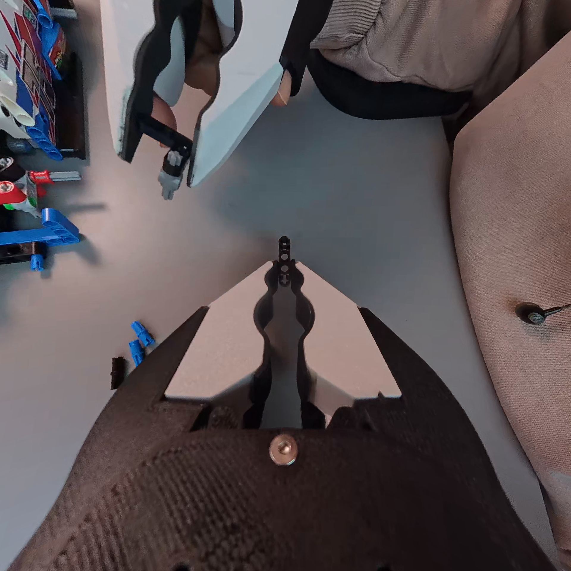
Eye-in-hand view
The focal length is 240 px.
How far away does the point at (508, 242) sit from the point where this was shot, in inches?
7 inches

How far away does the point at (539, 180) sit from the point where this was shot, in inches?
6 inches

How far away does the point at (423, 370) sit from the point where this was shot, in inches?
3 inches

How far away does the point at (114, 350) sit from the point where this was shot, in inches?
5 inches

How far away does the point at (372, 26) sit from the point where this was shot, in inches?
8 inches

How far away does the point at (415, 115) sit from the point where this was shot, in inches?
10 inches

